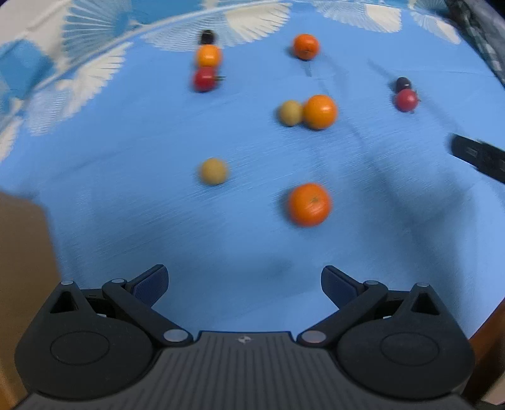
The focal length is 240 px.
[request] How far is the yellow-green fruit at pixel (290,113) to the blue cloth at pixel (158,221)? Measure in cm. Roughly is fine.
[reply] Somewhere around 17 cm.
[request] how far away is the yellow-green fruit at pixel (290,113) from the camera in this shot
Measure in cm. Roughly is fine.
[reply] Depth: 23 cm.
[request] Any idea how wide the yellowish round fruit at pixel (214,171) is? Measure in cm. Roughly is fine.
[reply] Somewhere near 3 cm.
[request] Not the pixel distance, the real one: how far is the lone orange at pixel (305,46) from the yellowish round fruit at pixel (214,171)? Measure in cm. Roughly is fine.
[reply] 21 cm or so.
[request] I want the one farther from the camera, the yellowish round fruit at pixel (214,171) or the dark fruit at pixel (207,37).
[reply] The dark fruit is further away.
